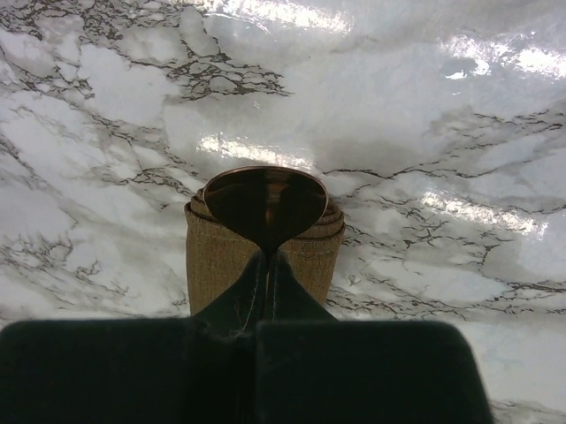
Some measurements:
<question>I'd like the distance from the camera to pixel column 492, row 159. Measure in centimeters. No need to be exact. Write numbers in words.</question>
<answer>seventeen centimetres</answer>
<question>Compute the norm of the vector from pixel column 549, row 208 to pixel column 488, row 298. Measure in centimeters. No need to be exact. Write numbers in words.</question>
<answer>six centimetres</answer>
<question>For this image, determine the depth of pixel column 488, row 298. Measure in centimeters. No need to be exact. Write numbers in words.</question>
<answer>twenty centimetres</answer>
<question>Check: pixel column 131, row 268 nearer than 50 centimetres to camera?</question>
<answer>yep</answer>
